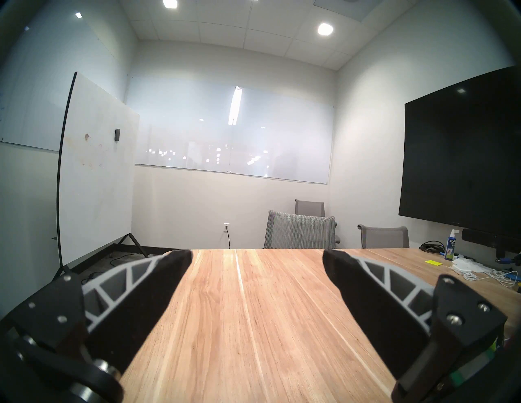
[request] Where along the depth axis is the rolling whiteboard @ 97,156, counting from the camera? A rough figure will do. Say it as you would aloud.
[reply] one hundred sixty centimetres
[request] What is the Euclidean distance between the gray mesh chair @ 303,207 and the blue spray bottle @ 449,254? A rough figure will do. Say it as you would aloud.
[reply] one hundred ninety-five centimetres
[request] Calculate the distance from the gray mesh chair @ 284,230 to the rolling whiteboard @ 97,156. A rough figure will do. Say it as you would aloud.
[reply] one hundred seventy-seven centimetres
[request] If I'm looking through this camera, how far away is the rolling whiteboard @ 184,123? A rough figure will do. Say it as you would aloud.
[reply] two hundred fifty-nine centimetres
